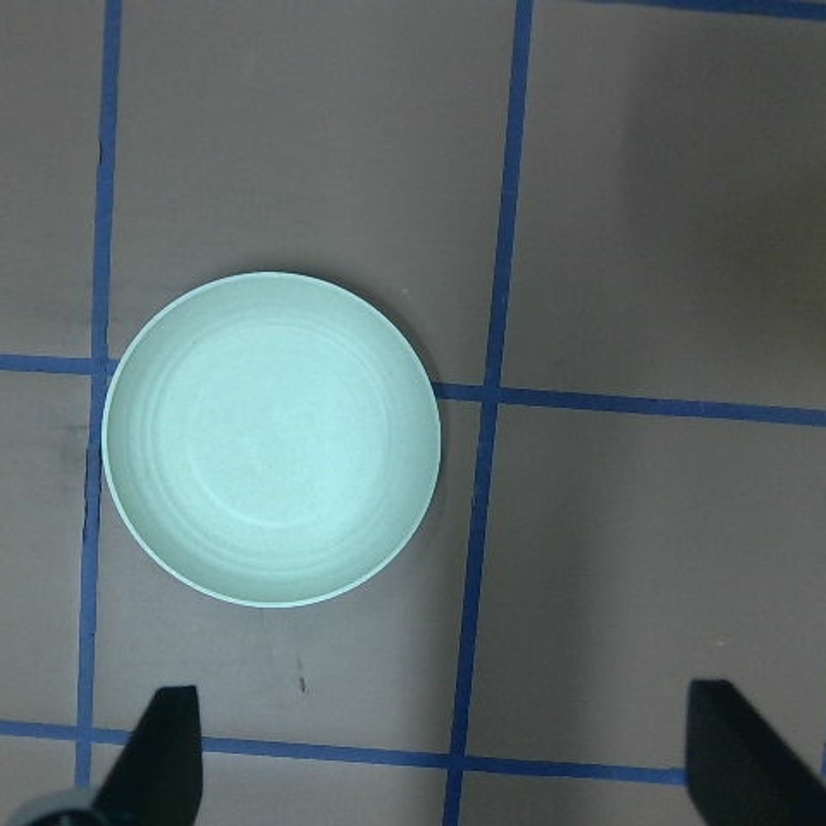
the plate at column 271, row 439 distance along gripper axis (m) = 0.335
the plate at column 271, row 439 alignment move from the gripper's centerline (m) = 0.078 left, then 0.007 up
